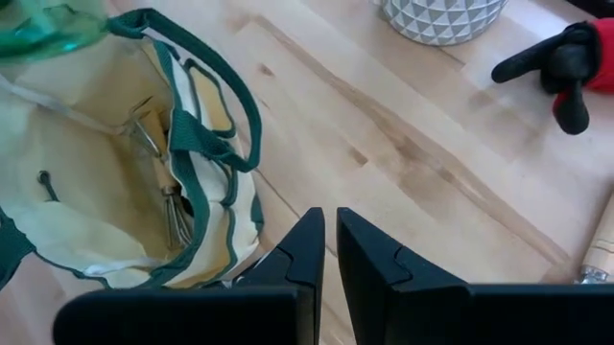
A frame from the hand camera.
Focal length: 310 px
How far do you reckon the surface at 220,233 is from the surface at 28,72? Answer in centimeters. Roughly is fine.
Approximately 18 cm.

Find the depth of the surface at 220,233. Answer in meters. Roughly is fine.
The depth is 0.19 m.

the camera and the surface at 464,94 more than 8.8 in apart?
Yes.

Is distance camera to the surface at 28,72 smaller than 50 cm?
Yes.

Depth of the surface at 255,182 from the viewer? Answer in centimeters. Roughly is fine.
I'd say 32 cm.

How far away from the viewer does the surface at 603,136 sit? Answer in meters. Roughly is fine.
0.28 m, roughly.

